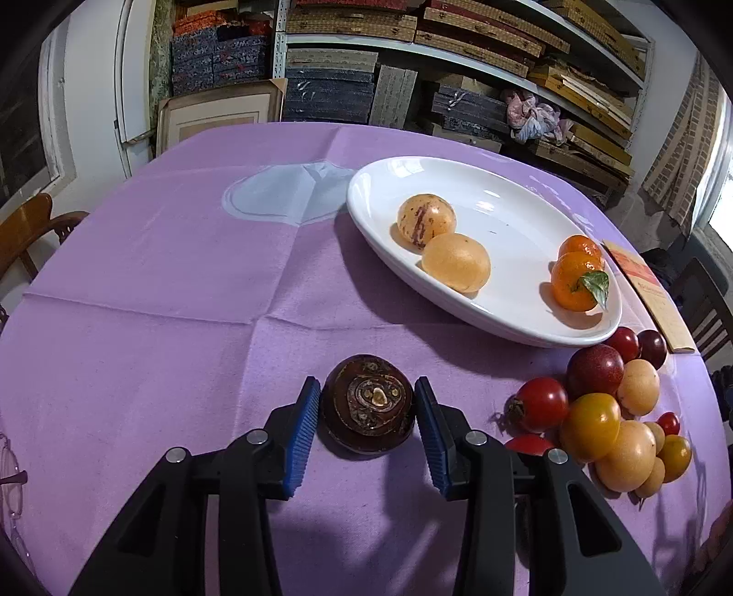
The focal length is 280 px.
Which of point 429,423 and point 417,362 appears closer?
point 429,423

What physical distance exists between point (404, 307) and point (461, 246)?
51mm

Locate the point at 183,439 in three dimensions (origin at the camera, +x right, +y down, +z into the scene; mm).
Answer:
(-86, 59, 101)

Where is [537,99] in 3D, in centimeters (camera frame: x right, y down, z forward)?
(81.3, -102.2, 87.5)

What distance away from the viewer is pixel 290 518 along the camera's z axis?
8.9 centimetres

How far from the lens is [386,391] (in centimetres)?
10.8

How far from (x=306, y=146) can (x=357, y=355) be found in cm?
37.2

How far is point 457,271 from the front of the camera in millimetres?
158

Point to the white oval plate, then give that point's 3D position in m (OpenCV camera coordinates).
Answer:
(504, 197), at (0.158, -0.133, 0.281)

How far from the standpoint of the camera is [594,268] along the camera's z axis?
6.03 inches

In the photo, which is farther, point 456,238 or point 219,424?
point 456,238

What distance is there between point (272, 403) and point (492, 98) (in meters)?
1.516

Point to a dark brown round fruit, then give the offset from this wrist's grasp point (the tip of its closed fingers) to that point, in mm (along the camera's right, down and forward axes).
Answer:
(369, 404), offset (1, 0, -27)

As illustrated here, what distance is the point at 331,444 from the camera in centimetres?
11.4

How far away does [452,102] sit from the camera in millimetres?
947

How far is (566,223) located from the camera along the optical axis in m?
0.249

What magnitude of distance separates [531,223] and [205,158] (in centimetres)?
45.1

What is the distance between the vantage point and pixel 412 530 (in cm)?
9.1

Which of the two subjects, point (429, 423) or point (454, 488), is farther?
point (429, 423)
